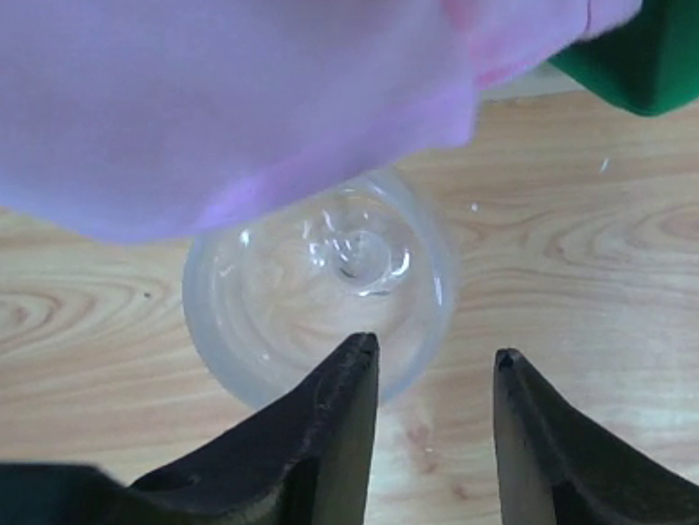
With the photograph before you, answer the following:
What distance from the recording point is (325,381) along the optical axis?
11.7 centimetres

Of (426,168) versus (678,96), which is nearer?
(678,96)

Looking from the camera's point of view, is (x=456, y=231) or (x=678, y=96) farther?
(x=456, y=231)

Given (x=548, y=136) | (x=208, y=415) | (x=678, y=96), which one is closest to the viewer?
(x=678, y=96)

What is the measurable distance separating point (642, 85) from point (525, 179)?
0.380ft

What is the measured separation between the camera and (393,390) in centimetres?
34.1

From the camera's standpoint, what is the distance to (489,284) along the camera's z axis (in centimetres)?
33.1

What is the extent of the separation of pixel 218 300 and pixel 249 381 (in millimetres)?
41

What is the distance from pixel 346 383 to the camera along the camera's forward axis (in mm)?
116

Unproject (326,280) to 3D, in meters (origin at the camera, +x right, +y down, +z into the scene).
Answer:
(-0.010, 0.009, 0.339)

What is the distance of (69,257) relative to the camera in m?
0.351

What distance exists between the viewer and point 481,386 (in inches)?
13.24

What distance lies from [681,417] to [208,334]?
0.233 meters

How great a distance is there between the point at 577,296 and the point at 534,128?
8.2 cm

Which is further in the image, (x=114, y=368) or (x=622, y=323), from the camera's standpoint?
(x=114, y=368)

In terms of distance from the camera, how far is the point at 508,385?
0.116 m

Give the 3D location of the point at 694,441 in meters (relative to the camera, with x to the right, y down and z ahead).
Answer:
(0.170, 0.088, 0.328)

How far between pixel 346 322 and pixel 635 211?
0.483ft

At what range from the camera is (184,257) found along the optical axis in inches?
13.55

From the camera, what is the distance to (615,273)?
324 millimetres

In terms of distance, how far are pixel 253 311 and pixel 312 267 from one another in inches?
1.36

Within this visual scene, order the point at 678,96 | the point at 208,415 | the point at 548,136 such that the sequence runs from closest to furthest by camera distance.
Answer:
the point at 678,96 → the point at 548,136 → the point at 208,415

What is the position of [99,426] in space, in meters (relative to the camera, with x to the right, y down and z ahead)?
(-0.121, 0.080, 0.358)
